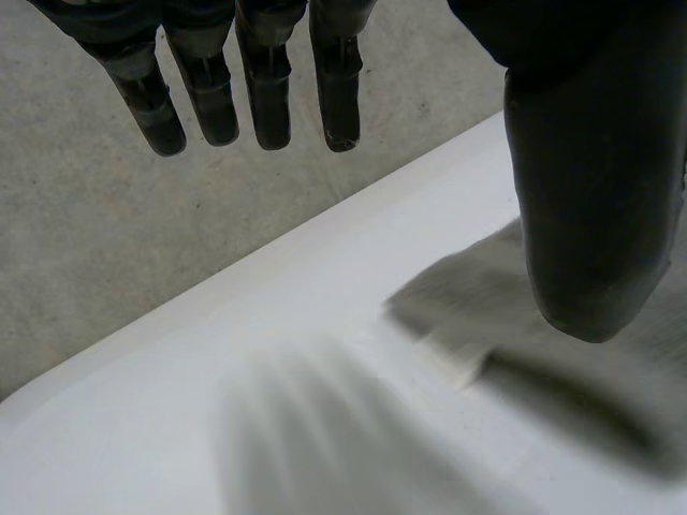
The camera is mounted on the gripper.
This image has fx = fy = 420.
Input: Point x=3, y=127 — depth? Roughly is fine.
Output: 20 inches
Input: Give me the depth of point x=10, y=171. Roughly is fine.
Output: 20 inches
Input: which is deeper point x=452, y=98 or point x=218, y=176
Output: point x=452, y=98
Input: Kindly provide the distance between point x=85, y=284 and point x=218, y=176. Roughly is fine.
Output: 9 inches
